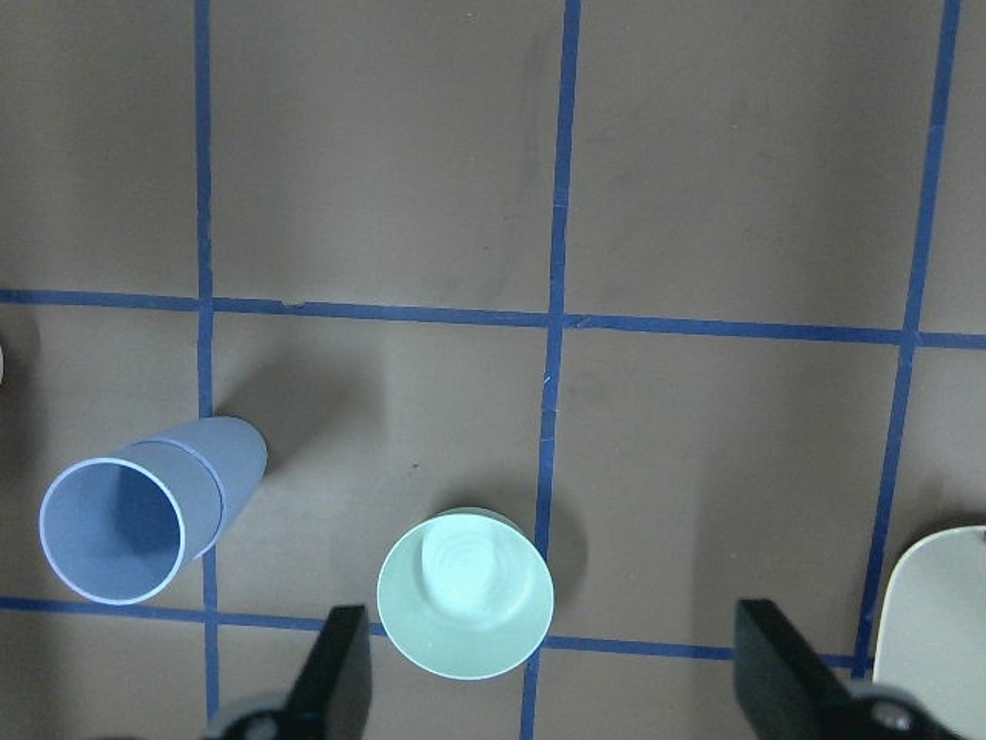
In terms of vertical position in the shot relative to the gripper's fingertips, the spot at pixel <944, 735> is further down.
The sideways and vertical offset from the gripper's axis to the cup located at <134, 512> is 234mm left and 60mm down.
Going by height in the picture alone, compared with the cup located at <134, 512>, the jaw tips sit lower.
